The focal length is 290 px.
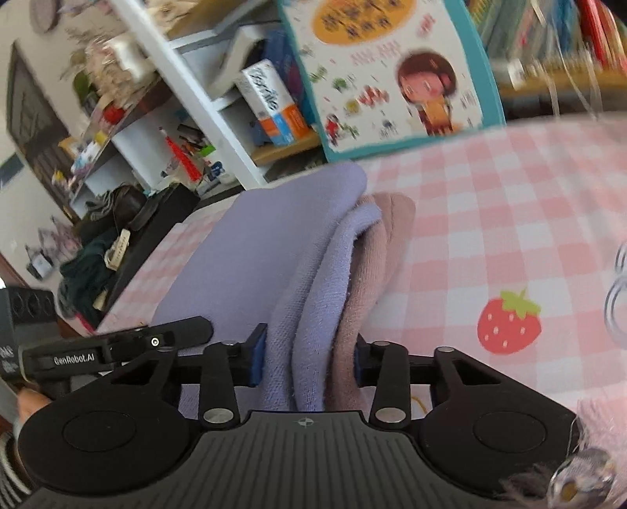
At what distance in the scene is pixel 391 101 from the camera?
307mm

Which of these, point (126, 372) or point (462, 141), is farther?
point (462, 141)

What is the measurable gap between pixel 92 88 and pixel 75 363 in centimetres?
125.7

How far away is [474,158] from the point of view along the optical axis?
245mm

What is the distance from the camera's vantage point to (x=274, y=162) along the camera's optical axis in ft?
1.689

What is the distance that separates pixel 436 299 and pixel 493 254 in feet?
0.170

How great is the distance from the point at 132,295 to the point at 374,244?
468 millimetres

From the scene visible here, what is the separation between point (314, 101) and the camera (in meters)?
0.366

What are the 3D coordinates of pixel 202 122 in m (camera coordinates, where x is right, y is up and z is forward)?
(-0.173, 0.237, 0.442)

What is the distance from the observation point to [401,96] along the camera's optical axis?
0.976 feet

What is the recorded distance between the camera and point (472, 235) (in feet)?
0.613

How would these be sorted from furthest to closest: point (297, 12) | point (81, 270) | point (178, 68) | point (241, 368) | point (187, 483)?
point (81, 270) > point (178, 68) > point (297, 12) > point (241, 368) > point (187, 483)

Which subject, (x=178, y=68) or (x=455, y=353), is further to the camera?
(x=178, y=68)

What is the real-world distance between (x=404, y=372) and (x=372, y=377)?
0.050 feet

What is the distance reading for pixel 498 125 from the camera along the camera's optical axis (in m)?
0.245

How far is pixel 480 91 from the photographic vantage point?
9.42 inches

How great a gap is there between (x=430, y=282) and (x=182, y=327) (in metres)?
0.158

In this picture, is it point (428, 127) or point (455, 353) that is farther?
point (428, 127)

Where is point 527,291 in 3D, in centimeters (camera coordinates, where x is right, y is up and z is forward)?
(12.9, -1.8, 13.2)

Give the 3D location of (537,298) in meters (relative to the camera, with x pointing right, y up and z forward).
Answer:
(0.132, -0.022, 0.125)

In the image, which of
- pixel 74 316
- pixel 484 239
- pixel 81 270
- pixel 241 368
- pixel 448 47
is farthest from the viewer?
pixel 74 316

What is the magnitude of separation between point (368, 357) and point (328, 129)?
35.3 cm

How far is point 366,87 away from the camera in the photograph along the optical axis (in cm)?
31.5
